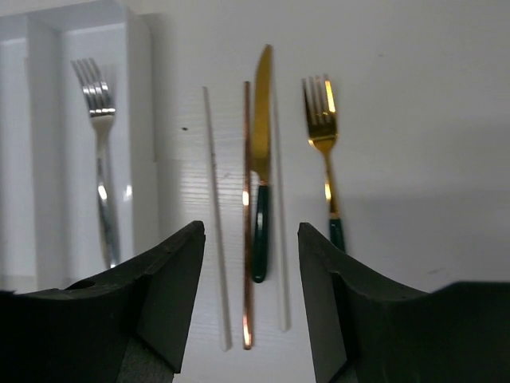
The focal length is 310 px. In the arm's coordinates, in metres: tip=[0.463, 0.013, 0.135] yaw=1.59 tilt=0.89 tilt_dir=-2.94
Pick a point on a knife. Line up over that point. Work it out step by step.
Knife: at (260, 136)
Spot straight below the gripper: (286, 212)
Gap right in the picture ≈ -0.021 m
Gap up in the picture ≈ 0.063 m
Picture right, in the arm's axes = (cos(yaw), sin(yaw)) = (cos(1.59), sin(1.59)) = (-0.019, 1.000)
Picture up, in the arm's axes = (-sin(yaw), cos(yaw)) = (-1.000, -0.019)
Move = gap right · picture right + gap up · picture up = -0.021 · (-0.019, 1.000) + 0.063 · (-1.000, -0.019) = (-0.063, -0.022) m
Target = tip + move = (0.463, 0.013) + (-0.063, -0.022) = (0.400, -0.009) m
Distance to move = √((-0.063)² + (-0.022)²) = 0.067 m
Lined up before moving (within 0.02 m)? 0.067 ≥ 0.02, so no
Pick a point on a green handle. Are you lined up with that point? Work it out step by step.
Green handle: at (260, 237)
Spot straight below the gripper: (286, 212)
Gap right in the picture ≈ -0.020 m
Gap up in the picture ≈ -0.021 m
Picture right, in the arm's axes = (cos(yaw), sin(yaw)) = (cos(1.59), sin(1.59)) = (-0.019, 1.000)
Picture up, in the arm's axes = (-sin(yaw), cos(yaw)) = (-1.000, -0.019)
Move = gap right · picture right + gap up · picture up = -0.020 · (-0.019, 1.000) + (-0.021) · (-1.000, -0.019) = (0.021, -0.020) m
Target = tip + move = (0.463, 0.013) + (0.021, -0.020) = (0.484, -0.007) m
Distance to move = √(0.021² + (-0.020)²) = 0.029 m
Lined up (within 0.02 m)? 0.029 ≥ 0.02, so no
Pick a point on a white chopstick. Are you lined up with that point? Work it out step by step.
White chopstick: at (218, 255)
Spot straight below the gripper: (286, 212)
Gap right in the picture ≈ -0.061 m
Gap up in the picture ≈ -0.040 m
Picture right, in the arm's axes = (cos(yaw), sin(yaw)) = (cos(1.59), sin(1.59)) = (-0.019, 1.000)
Picture up, in the arm's axes = (-sin(yaw), cos(yaw)) = (-1.000, -0.019)
Move = gap right · picture right + gap up · picture up = -0.061 · (-0.019, 1.000) + (-0.040) · (-1.000, -0.019) = (0.041, -0.060) m
Target = tip + move = (0.463, 0.013) + (0.041, -0.060) = (0.504, -0.047) m
Distance to move = √(0.041² + (-0.060)²) = 0.073 m
Lined up (within 0.02 m)? 0.073 ≥ 0.02, so no
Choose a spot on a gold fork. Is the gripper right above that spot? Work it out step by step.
Gold fork: at (321, 111)
Spot straight below the gripper: (286, 212)
Gap right in the picture ≈ 0.029 m
Gap up in the picture ≈ 0.081 m
Picture right, in the arm's axes = (cos(yaw), sin(yaw)) = (cos(1.59), sin(1.59)) = (-0.019, 1.000)
Picture up, in the arm's axes = (-sin(yaw), cos(yaw)) = (-1.000, -0.019)
Move = gap right · picture right + gap up · picture up = 0.029 · (-0.019, 1.000) + 0.081 · (-1.000, -0.019) = (-0.082, 0.027) m
Target = tip + move = (0.463, 0.013) + (-0.082, 0.027) = (0.381, 0.040) m
Distance to move = √((-0.082)² + 0.027²) = 0.086 m
Lined up (within 0.02 m)? 0.086 ≥ 0.02, so no
